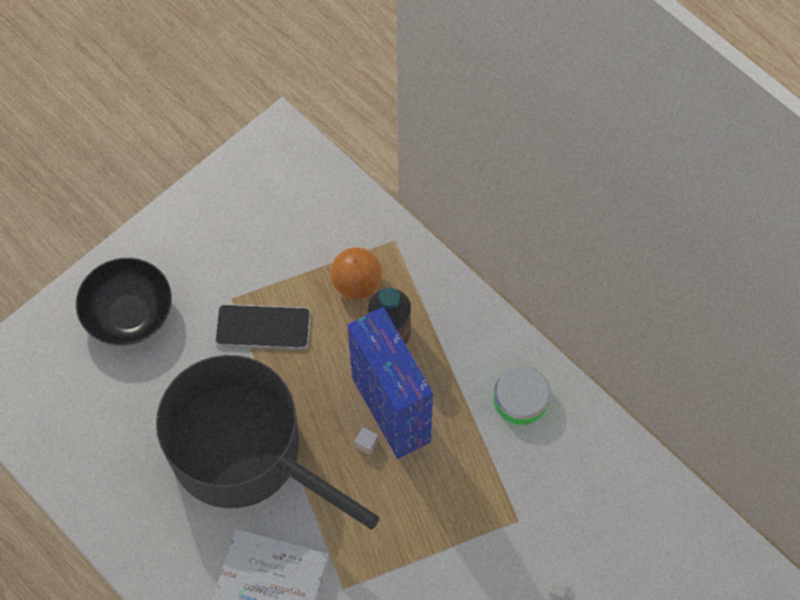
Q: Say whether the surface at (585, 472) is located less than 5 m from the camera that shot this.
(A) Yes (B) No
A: A
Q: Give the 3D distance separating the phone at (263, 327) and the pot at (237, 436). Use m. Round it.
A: 0.2 m
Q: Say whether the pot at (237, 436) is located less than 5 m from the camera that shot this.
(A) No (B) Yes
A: B
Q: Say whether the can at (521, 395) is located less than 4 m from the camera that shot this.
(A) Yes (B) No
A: A
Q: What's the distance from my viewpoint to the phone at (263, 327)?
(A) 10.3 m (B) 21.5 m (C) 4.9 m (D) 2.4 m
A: D
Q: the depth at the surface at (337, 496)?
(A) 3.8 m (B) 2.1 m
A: B
